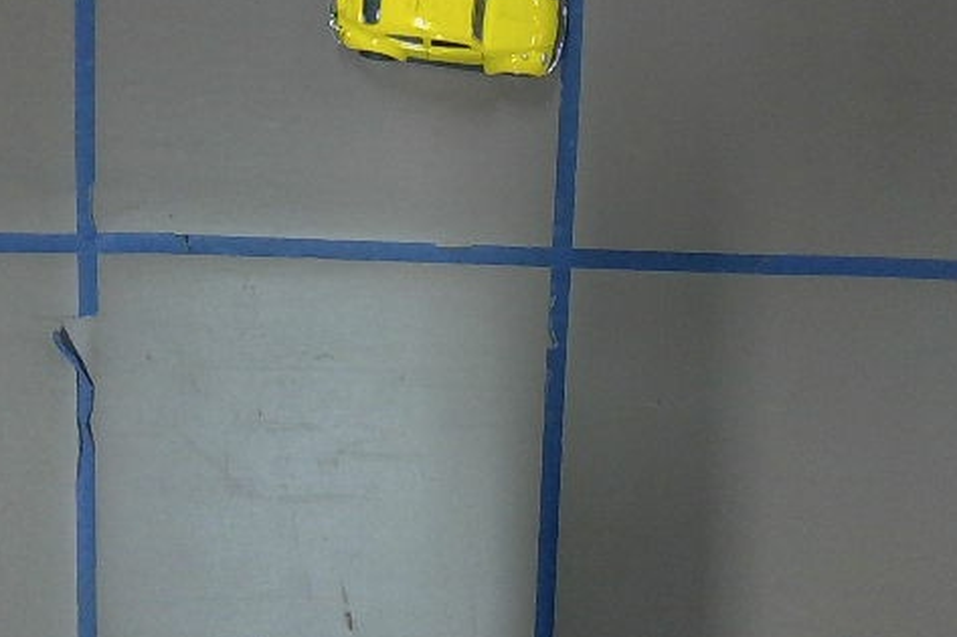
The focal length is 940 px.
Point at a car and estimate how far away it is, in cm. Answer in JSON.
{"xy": [397, 9], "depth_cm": 43.5}
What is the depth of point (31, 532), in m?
0.49
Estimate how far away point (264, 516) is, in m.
0.49
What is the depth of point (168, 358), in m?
0.48
